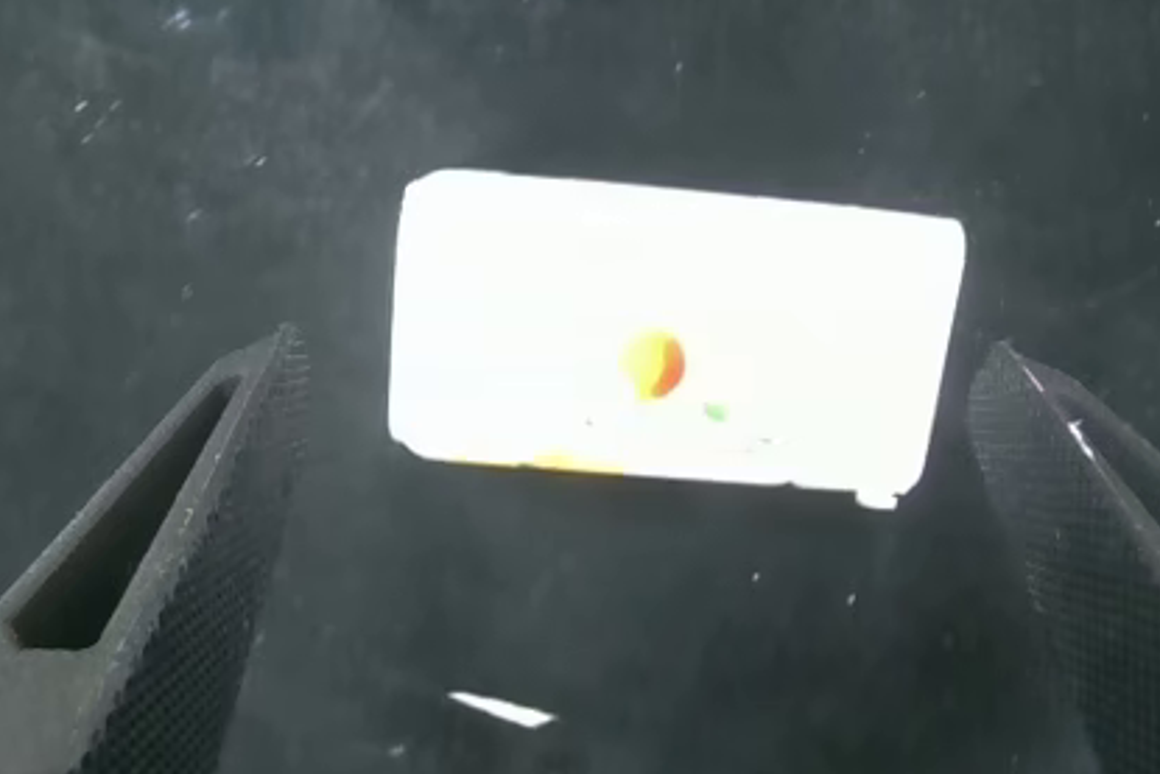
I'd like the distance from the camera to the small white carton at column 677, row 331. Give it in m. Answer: I'd estimate 0.127 m.
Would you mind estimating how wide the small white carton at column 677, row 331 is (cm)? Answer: Close to 4.1 cm.
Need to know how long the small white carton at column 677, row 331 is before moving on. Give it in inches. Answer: That's around 3.1 in.
